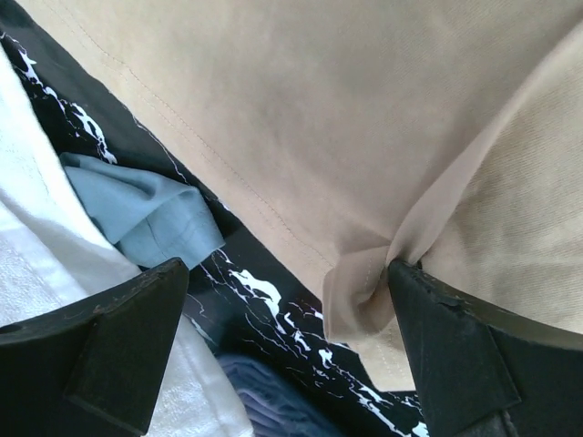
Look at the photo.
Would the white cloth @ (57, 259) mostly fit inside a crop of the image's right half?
no
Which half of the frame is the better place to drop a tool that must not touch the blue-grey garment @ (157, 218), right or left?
right
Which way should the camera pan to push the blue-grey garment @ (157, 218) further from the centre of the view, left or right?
right
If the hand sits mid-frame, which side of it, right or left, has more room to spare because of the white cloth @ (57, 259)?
right
